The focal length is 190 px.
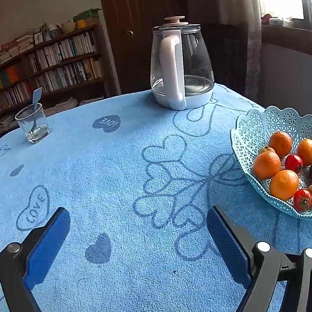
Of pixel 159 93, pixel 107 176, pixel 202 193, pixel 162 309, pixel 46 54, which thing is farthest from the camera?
pixel 46 54

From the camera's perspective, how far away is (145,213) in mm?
209

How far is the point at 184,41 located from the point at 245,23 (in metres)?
0.816

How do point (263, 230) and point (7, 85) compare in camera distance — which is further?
point (7, 85)

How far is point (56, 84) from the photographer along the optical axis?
1.600m

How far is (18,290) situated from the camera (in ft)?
0.125

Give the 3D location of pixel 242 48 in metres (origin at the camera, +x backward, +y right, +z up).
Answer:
(-0.886, 0.524, 0.628)

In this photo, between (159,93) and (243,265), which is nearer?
(243,265)

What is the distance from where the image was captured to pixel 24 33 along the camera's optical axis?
3.890 ft

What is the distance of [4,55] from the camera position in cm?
123.3

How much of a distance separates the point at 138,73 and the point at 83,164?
5.703ft

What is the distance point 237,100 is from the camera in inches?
16.12

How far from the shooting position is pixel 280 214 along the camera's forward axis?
7.02 inches

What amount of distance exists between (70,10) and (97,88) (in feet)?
2.944

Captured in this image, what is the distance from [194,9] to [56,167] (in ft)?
5.324

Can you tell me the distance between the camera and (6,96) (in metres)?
1.566

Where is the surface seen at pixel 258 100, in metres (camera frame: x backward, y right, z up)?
(-1.033, 0.662, 0.352)
